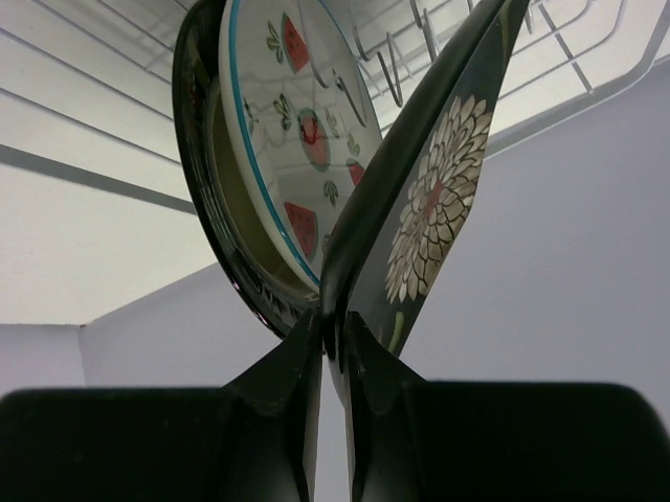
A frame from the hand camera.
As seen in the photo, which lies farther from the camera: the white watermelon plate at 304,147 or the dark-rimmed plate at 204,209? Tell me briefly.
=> The white watermelon plate lies farther out.
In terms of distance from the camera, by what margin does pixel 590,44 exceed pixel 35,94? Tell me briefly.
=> Just about 0.177 m.
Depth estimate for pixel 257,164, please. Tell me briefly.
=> About 0.166 m from the camera.
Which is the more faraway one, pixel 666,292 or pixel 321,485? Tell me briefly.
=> Pixel 321,485 lies farther out.
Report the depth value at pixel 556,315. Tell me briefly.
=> It's roughly 0.535 m from the lens.
